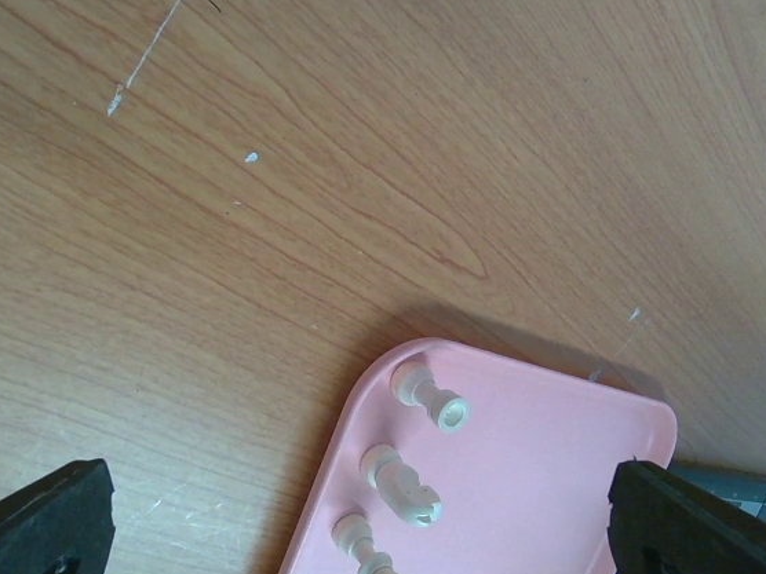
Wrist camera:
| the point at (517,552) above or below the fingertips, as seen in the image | below |
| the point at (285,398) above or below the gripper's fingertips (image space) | above |
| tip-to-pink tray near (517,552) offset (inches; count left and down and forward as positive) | (-3.3, +6.7, +5.2) |
